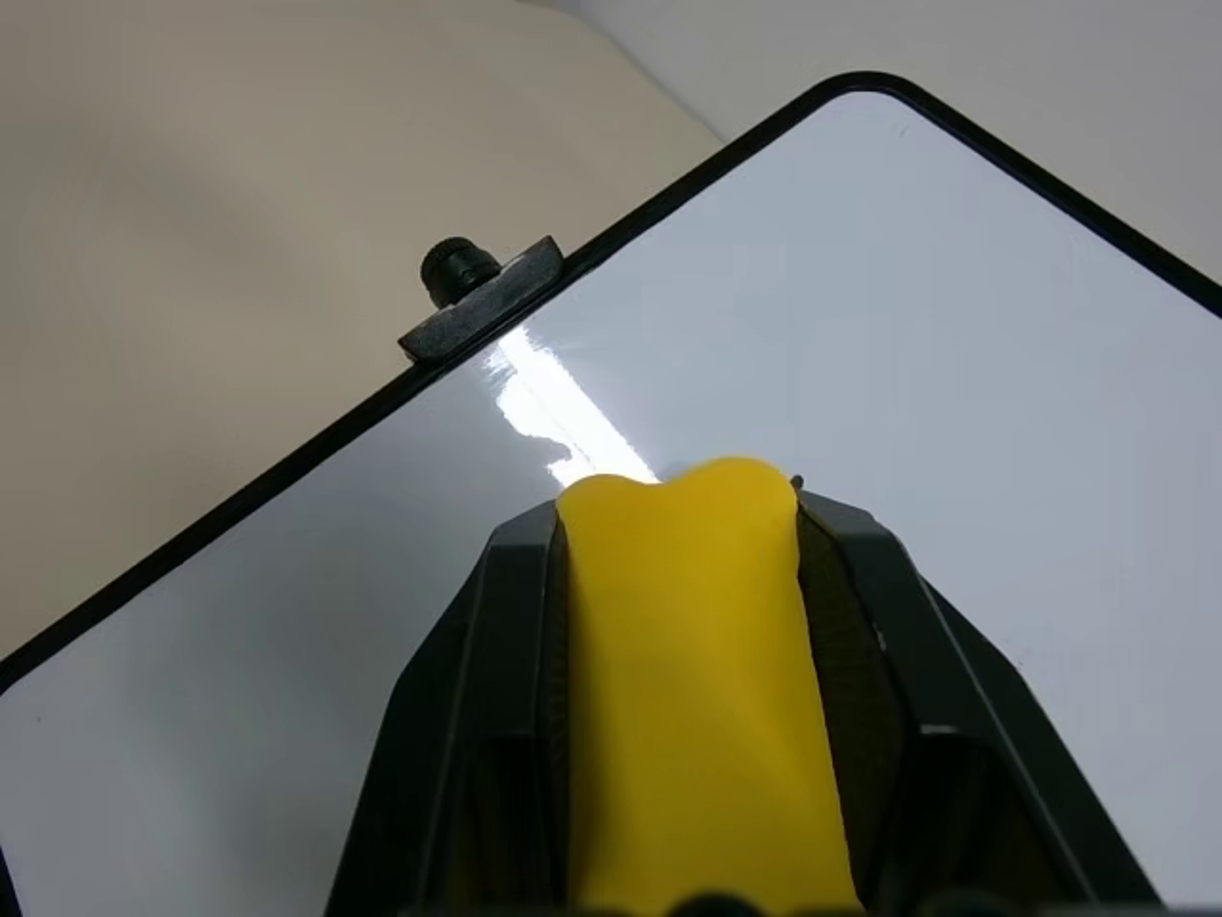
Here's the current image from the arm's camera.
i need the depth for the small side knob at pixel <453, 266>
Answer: The depth is 5.1 in.
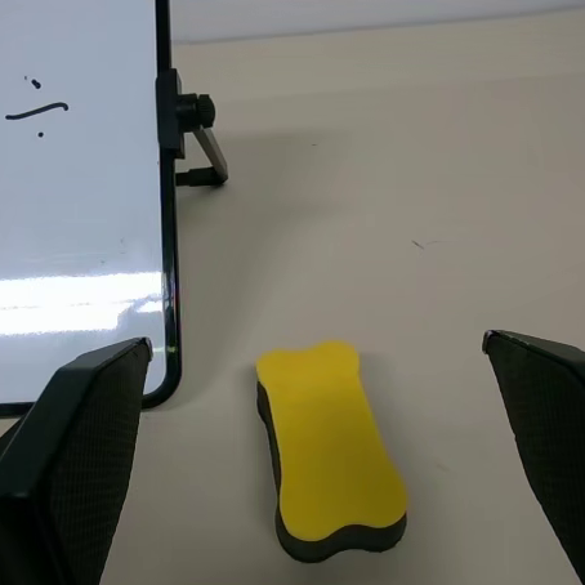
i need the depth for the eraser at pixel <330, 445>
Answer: The depth is 6.0 in.
